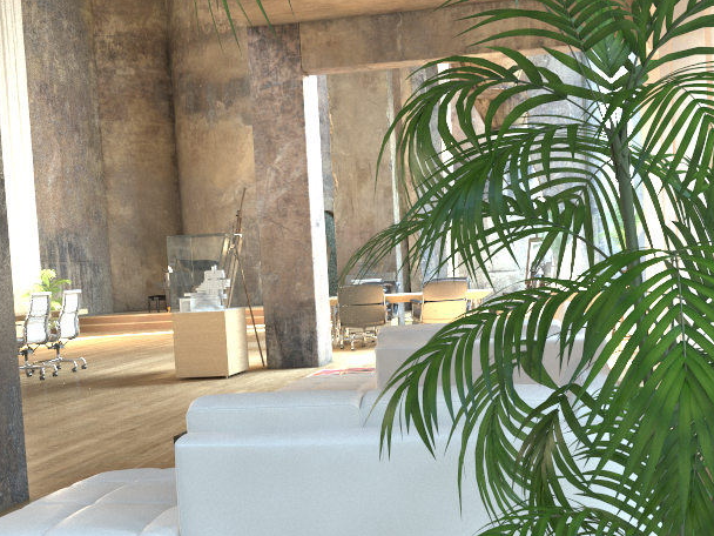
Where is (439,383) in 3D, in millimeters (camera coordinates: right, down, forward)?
(487, 682, 6032)

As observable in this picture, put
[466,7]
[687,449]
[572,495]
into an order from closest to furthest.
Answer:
[687,449], [572,495], [466,7]

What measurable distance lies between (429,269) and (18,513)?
14594mm

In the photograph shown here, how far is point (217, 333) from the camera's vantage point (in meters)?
10.9

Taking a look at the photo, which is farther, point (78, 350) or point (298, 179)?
point (78, 350)

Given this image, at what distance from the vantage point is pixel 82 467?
6044 mm

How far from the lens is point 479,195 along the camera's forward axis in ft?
5.73

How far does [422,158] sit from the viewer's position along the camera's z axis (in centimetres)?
195

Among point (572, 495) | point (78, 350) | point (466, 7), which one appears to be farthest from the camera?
point (78, 350)

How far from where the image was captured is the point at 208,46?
26088 mm

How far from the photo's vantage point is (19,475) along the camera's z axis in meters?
5.14

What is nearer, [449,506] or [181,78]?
[449,506]

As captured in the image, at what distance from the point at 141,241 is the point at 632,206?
85.3 ft

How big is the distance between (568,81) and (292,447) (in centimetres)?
1551

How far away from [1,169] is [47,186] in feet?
63.3

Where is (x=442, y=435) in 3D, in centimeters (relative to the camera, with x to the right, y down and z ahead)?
(23, 45, 275)

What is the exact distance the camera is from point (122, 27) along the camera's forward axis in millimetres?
27016

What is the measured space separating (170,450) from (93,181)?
812 inches

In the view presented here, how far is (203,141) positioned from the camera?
86.2ft

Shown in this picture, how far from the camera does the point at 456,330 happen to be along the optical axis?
1.68m

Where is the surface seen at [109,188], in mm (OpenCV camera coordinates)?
(-6341, -2011, 26764)

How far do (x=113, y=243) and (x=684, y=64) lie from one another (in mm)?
20593

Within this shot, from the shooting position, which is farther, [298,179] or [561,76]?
[561,76]
